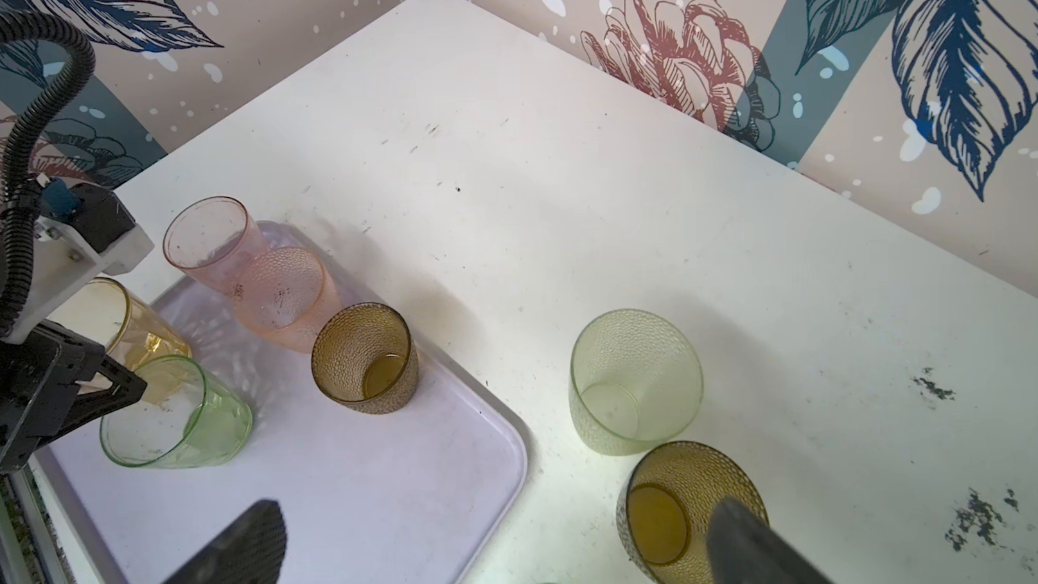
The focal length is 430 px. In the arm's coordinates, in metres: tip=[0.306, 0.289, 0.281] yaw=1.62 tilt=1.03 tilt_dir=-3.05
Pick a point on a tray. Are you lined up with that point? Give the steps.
Tray: pixel (397, 489)
Where the gripper would land if lowered vertically: (518, 550)
Error right in the picture ≈ -0.095 m
Error up in the picture ≈ 0.041 m
Picture right, in the arm's axes = (cos(yaw), sin(yaw)) = (cos(1.62), sin(1.62)) = (-0.049, 0.999)
Picture up, in the arm's axes = (-sin(yaw), cos(yaw)) = (-0.999, -0.049)
Move = error right × picture right + error up × picture up = -0.095 × (-0.049, 0.999) + 0.041 × (-0.999, -0.049) = (-0.036, -0.097) m
New position = tip + move = (0.306, 0.289) + (-0.036, -0.097) = (0.270, 0.192) m
Length of the move = √((-0.036)² + (-0.097)²) = 0.103 m
Lined up (within 0.02 m)? 0.103 ≥ 0.02, so no
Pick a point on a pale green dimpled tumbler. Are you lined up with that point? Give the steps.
Pale green dimpled tumbler: pixel (624, 341)
Where the gripper would land if lowered vertically: (518, 550)
Error right in the picture ≈ 0.082 m
Error up in the picture ≈ 0.118 m
Picture right, in the arm's axes = (cos(yaw), sin(yaw)) = (cos(1.62), sin(1.62)) = (-0.049, 0.999)
Picture up, in the arm's axes = (-sin(yaw), cos(yaw)) = (-0.999, -0.049)
Move = error right × picture right + error up × picture up = 0.082 × (-0.049, 0.999) + 0.118 × (-0.999, -0.049) = (-0.122, 0.076) m
New position = tip + move = (0.306, 0.289) + (-0.122, 0.076) = (0.184, 0.365) m
Length of the move = √((-0.122)² + 0.076²) = 0.144 m
Lined up (within 0.02 m)? 0.144 ≥ 0.02, so no
